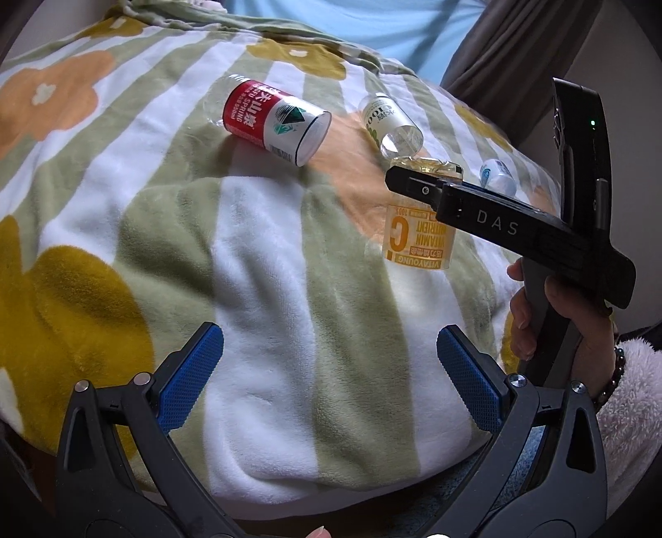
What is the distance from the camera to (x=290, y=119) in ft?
0.624

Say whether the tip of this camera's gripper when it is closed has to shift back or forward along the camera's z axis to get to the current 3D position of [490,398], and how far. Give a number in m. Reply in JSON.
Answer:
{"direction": "back", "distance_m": 0.070}

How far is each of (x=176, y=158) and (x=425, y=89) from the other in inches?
26.55

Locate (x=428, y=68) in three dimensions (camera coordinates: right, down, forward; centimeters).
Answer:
(51.0, -96.8, 98.9)

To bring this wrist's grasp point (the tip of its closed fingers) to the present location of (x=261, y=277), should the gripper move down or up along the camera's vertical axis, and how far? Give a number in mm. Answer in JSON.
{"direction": "up", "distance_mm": 21}

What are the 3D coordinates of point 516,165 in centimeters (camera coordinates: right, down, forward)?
(51.6, -25.0, 53.6)

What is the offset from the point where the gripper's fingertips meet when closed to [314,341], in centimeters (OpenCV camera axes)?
(-0.9, 1.6, 1.6)

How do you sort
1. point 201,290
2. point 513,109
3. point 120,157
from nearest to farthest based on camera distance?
1. point 201,290
2. point 120,157
3. point 513,109

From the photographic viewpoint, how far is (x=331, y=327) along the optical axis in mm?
156

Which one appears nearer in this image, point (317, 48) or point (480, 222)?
point (480, 222)

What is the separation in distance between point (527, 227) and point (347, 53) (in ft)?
2.235

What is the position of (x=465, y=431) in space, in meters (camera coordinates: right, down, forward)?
(0.108, 0.140, 0.146)

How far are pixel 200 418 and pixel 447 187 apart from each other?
0.170 m

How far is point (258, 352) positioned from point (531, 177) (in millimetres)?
803

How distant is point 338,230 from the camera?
208mm

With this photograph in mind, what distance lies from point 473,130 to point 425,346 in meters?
0.631

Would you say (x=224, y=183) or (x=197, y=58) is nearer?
(x=224, y=183)

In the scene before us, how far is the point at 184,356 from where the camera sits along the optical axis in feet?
0.257

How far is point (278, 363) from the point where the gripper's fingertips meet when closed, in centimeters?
3.9

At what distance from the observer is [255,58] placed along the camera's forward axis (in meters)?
0.378

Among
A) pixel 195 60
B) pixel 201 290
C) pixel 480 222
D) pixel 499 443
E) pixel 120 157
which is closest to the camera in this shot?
pixel 499 443

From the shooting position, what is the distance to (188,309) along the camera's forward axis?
0.427 feet

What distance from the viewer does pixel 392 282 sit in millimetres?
197

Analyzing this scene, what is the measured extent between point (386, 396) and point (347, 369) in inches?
1.31

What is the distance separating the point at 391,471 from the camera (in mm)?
117

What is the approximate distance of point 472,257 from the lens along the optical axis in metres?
0.259

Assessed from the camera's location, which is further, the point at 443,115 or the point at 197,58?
the point at 443,115
